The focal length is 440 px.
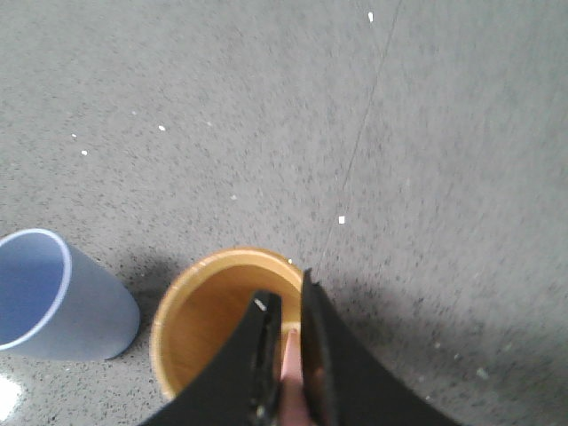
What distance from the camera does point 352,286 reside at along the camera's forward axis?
0.33 metres

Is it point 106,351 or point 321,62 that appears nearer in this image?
point 106,351

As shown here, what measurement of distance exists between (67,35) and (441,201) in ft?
1.73

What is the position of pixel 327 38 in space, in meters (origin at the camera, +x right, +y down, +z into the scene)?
(0.048, -0.172, 0.460)

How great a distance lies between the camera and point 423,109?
386 mm

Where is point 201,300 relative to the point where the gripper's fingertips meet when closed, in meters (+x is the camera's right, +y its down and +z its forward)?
(-0.045, 0.019, 0.110)

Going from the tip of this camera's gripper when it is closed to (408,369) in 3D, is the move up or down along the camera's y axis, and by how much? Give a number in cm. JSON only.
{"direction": "down", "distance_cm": 7.8}

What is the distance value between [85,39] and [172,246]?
1.151 feet

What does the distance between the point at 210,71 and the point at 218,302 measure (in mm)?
317

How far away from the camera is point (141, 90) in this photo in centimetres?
49.6

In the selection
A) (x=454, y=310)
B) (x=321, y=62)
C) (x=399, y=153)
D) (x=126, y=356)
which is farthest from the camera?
(x=321, y=62)

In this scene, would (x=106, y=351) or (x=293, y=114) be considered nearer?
(x=106, y=351)

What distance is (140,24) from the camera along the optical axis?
0.56m

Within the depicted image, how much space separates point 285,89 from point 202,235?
0.17 meters

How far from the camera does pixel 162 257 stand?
380 millimetres

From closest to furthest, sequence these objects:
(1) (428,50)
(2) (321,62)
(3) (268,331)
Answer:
1. (3) (268,331)
2. (1) (428,50)
3. (2) (321,62)

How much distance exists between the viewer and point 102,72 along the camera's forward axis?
529 millimetres

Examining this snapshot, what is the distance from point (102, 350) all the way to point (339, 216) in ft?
0.67

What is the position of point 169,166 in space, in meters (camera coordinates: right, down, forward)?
(-0.110, -0.036, 0.429)

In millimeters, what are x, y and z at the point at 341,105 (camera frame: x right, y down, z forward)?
(57, -92, 412)

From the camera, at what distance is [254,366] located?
0.08 m

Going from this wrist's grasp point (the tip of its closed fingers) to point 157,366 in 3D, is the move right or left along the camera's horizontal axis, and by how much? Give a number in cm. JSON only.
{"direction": "left", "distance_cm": 5.8}

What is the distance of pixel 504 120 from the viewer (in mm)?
360

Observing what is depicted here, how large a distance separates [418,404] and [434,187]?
0.992 ft

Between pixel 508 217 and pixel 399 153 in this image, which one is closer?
pixel 508 217

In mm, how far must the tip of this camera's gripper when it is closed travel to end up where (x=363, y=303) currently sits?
213

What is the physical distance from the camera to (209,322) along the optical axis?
9.32 inches
